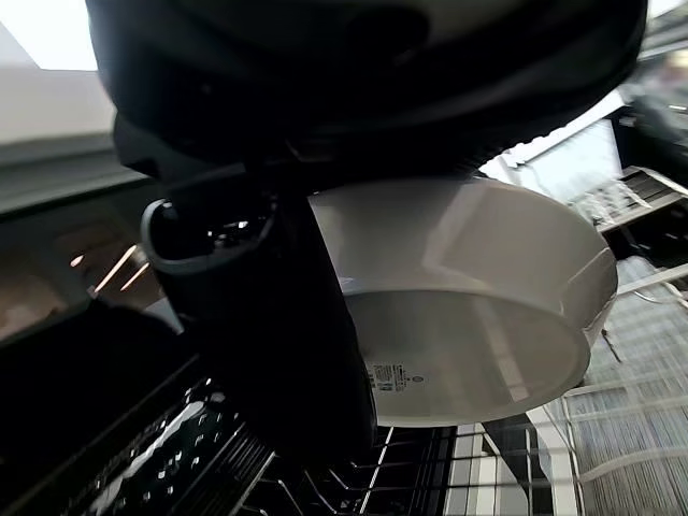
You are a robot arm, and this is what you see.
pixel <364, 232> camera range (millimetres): 88
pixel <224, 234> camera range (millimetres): 63
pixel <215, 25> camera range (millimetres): 42
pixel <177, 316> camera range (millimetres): 70
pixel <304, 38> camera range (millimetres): 43
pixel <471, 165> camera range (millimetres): 77
